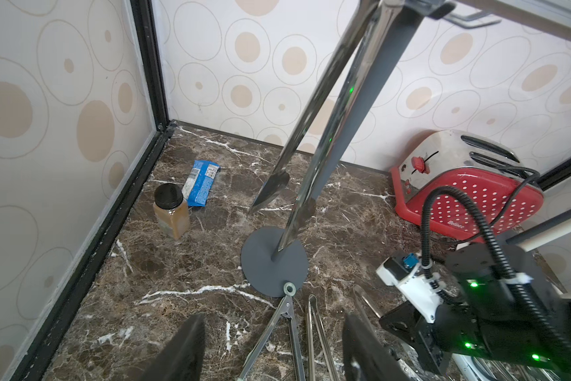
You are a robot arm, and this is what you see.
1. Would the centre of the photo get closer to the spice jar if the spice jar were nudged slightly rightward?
yes
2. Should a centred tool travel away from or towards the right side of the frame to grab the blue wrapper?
away from
